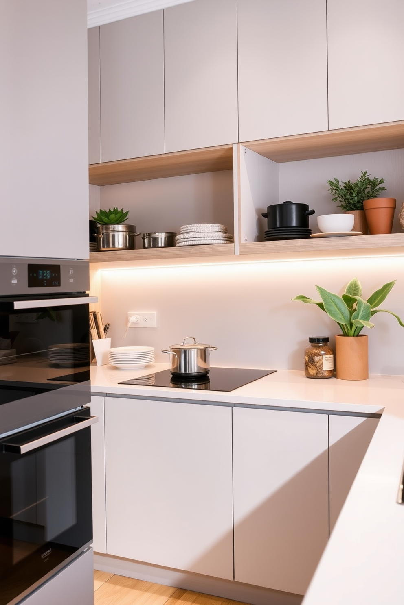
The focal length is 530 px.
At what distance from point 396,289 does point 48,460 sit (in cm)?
162

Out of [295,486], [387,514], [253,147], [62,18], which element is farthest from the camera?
[253,147]

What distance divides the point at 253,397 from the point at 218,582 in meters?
0.77

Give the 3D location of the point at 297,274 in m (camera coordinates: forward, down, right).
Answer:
(2.47, -0.13, 0.45)

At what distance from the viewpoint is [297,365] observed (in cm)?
247

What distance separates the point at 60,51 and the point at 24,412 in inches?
37.4

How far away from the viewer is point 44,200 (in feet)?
4.40

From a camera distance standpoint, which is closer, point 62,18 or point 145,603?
point 62,18

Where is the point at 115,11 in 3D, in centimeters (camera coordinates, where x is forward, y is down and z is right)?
(240, -132, -40)

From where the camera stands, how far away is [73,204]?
1.44 m

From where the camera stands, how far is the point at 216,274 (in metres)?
2.64

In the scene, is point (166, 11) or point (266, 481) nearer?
point (266, 481)

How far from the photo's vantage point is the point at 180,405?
2.03 m

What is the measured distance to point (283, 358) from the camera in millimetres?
2498

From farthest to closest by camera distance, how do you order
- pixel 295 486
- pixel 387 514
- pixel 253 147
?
pixel 253 147, pixel 295 486, pixel 387 514

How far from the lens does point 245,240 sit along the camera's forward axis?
7.29 ft

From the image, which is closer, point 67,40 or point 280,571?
point 67,40

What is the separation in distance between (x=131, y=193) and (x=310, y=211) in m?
1.08

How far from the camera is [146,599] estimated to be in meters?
2.05

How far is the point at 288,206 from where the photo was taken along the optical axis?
2.15m

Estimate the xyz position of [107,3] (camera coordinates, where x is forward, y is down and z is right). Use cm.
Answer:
(237, -134, -42)

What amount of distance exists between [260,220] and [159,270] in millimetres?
671

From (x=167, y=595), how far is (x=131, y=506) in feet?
1.20
